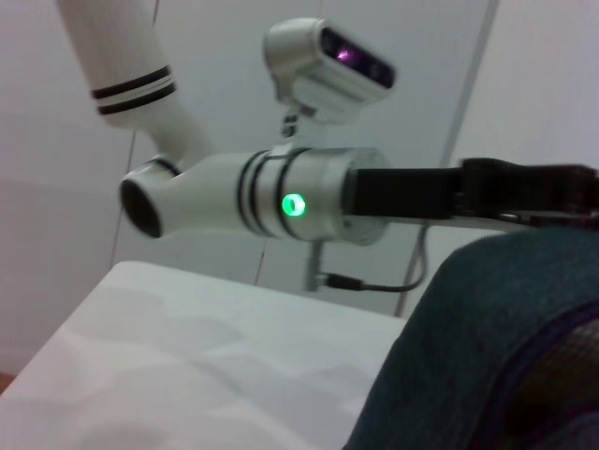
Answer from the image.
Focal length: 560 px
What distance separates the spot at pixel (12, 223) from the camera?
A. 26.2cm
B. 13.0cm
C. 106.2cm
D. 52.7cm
C. 106.2cm

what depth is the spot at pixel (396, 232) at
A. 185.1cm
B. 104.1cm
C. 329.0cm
B. 104.1cm

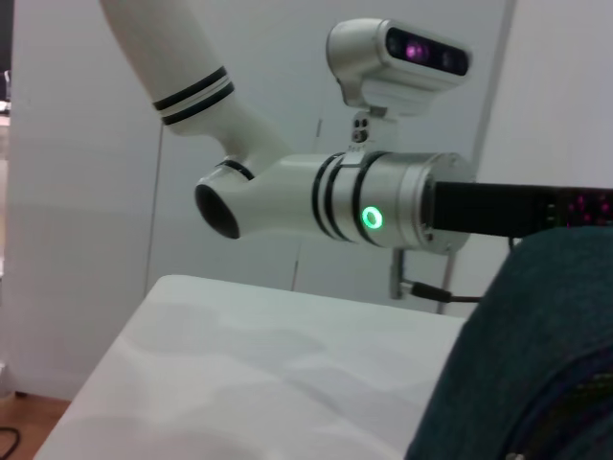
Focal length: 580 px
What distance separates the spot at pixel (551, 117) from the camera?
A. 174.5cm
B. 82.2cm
B. 82.2cm

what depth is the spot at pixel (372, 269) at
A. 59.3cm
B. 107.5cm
B. 107.5cm

